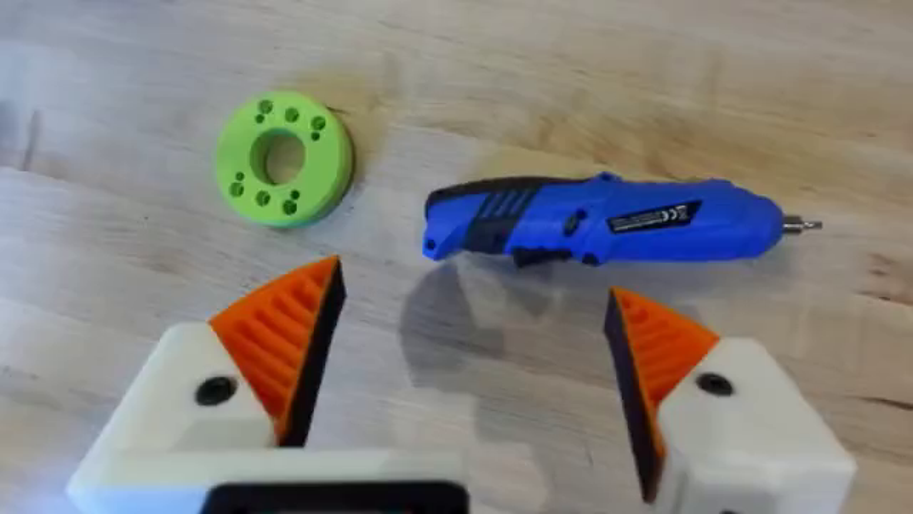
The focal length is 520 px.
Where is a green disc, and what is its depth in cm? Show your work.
Position in the image: (280, 114)
Edge pixels: (216, 159), (351, 159)
Apparent size = 351 − 216 = 135 px
True size ≈ 9.0 cm
Distance from the camera = focal length × true size ÷ apparent size = 520 × 9.0 ÷ 135 = 34.7 cm
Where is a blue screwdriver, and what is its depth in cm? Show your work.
Position in the image: (597, 220)
Edge pixels: (427, 219), (802, 219)
Apparent size = 802 − 427 = 375 px
True size ≈ 21.5 cm
Distance from the camera = focal length × true size ÷ apparent size = 520 × 21.5 ÷ 375 = 29.8 cm
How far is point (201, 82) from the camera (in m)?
0.370
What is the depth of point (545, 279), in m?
0.333
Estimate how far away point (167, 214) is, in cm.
36.6
